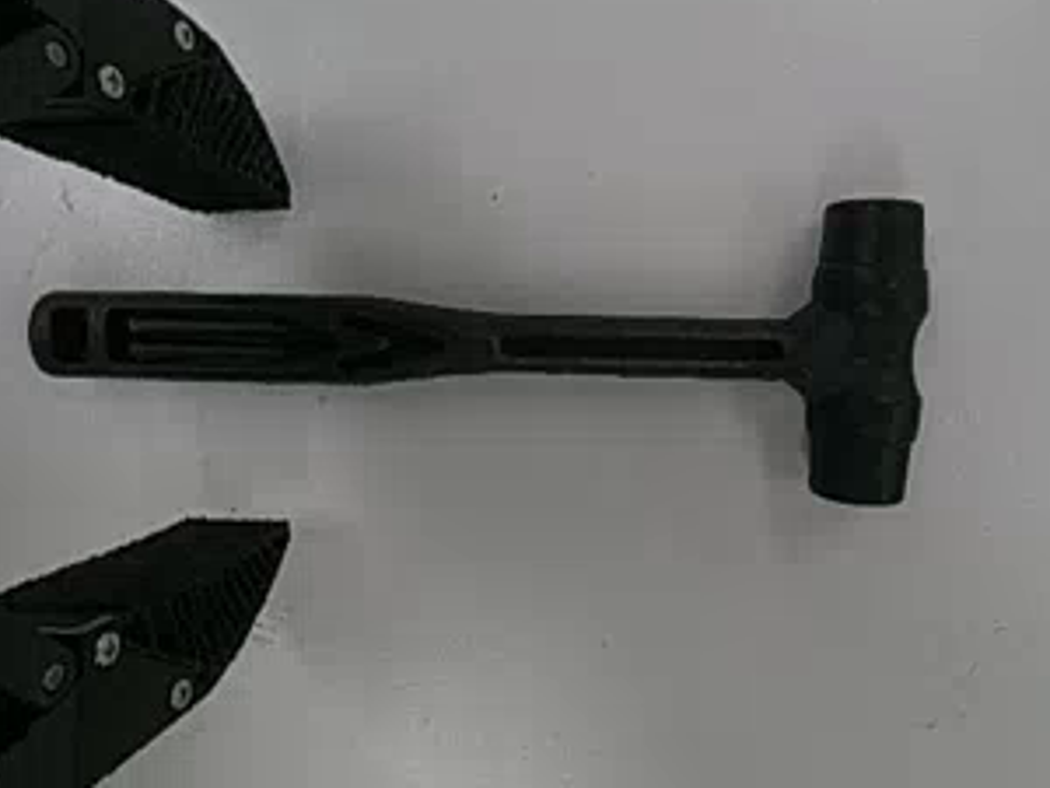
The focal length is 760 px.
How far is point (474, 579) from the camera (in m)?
0.20
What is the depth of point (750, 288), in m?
0.19
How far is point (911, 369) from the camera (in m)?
0.17
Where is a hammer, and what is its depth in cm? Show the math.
Pixel: (274, 341)
Edge pixels: (33, 351), (911, 351)
Apparent span = 911 − 33 = 878 px
Physical span ≈ 20.0 cm
Distance from the camera = focal length × physical span ÷ apparent span = 760 × 20.0 ÷ 878 = 17.3 cm
